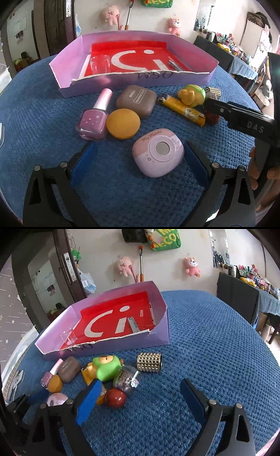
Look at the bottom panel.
Question: please estimate depth for the studded gold cylinder near (149, 362)
Measure in centimetres.
Answer: approx. 13.0 cm

Question: In the real world, how wide is the studded gold cylinder near (149, 362)? Measure in centimetres.
Answer: approx. 3.1 cm

